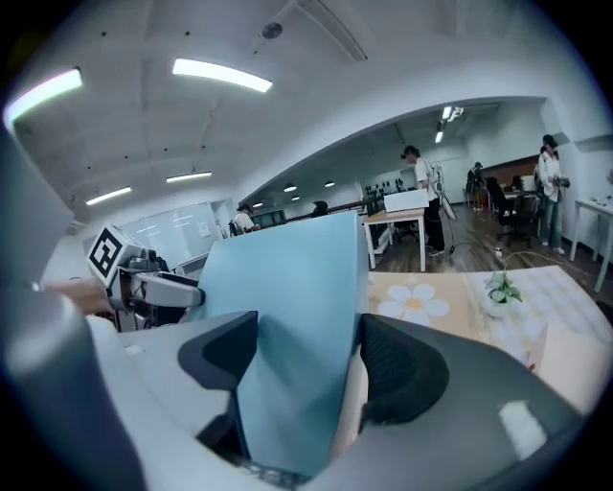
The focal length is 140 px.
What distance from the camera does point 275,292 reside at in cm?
9.9

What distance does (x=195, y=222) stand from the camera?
3962 millimetres

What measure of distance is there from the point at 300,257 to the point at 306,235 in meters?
0.017

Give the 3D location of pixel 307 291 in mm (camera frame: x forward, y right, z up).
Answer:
(91, -1, -30)

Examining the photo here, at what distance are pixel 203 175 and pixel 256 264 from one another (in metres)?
4.446

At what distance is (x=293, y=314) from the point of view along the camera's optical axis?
3.46 inches

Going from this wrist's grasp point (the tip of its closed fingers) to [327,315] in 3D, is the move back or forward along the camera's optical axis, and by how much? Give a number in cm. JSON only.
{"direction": "back", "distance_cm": 2.7}

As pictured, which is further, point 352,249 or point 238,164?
point 238,164

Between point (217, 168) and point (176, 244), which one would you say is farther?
point (217, 168)

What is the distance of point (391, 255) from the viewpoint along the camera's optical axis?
227.4cm

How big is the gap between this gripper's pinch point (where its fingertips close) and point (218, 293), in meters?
0.105

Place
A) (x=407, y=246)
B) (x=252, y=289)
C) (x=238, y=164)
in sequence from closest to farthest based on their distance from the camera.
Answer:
(x=252, y=289) < (x=407, y=246) < (x=238, y=164)

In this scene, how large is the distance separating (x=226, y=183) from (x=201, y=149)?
1.633m

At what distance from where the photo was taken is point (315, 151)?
2481 mm

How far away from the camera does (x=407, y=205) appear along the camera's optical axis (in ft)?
5.705

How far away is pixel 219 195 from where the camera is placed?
4482 mm

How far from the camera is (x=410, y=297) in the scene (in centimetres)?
32.8

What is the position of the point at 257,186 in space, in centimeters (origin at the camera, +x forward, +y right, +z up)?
(399.2, -155.0, 170.0)

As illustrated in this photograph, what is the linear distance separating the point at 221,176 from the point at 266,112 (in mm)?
2917

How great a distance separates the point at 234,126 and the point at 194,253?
3.852 metres

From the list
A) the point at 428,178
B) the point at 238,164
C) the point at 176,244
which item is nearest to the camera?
the point at 428,178

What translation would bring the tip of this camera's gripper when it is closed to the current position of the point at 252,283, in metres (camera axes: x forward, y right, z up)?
(0.004, -0.039, 0.021)

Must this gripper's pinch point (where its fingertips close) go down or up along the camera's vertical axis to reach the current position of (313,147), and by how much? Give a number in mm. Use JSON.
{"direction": "up", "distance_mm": 1897}

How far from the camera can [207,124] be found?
2308mm

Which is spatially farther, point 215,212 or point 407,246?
point 215,212

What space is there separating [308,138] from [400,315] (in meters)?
3.103

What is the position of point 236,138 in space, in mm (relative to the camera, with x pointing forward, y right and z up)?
(3261, -2044, 2934)
